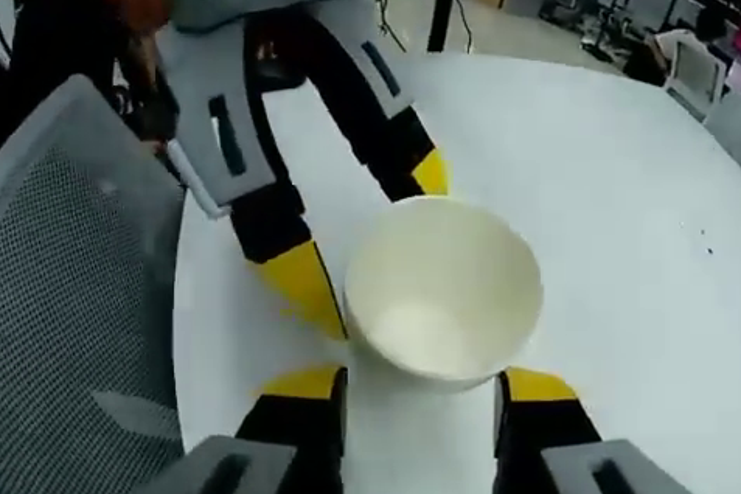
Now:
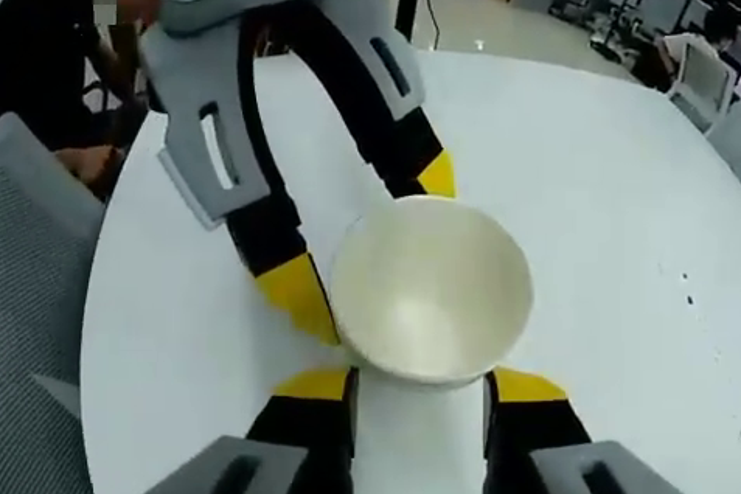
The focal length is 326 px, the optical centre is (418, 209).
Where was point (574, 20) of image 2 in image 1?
[564, 24]
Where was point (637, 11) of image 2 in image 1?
[626, 11]
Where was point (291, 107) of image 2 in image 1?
hidden
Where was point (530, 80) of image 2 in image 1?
[554, 79]
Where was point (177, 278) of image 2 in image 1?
hidden
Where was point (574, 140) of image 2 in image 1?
[599, 129]
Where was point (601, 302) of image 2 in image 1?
[646, 250]
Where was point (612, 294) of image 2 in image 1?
[652, 245]
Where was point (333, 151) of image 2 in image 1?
hidden
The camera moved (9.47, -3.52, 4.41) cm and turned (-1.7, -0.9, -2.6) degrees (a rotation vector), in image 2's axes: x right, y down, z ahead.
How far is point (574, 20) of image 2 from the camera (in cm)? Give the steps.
Match in image 1: (564, 24)
Lens distortion: too large to triangulate
Depth ≈ 377.2 cm
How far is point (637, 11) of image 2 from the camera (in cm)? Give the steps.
Match in image 1: (626, 11)
Lens distortion: too large to triangulate
Depth ≈ 302.8 cm
